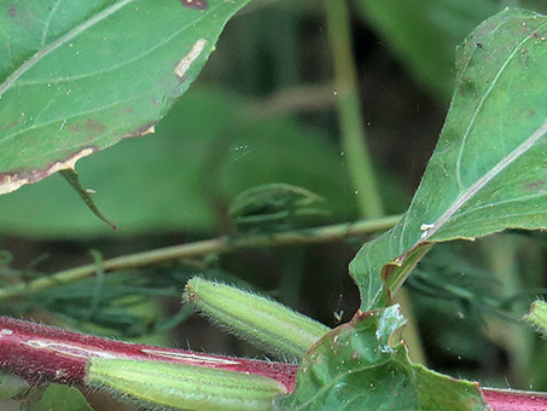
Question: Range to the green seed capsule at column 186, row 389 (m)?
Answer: around 0.204 metres

